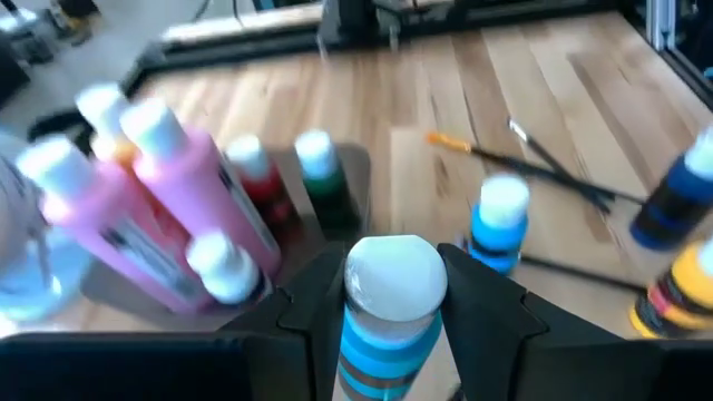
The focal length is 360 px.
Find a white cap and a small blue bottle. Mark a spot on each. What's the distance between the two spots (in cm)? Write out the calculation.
White cap: at (152, 127), depth ≈ 19.6 cm
Small blue bottle: at (498, 222), depth ≈ 21.0 cm
Offset across the image ≈ 20.2 cm
Depth offset = 21.0 − 19.6 = 1.4 cm
Straight-line distance = √(offset across the image² + depth offset²) = √(20.2² + 1.4²) = 20.2 cm
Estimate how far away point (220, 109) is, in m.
0.50
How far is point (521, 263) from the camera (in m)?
0.28
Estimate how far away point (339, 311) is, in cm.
8.8
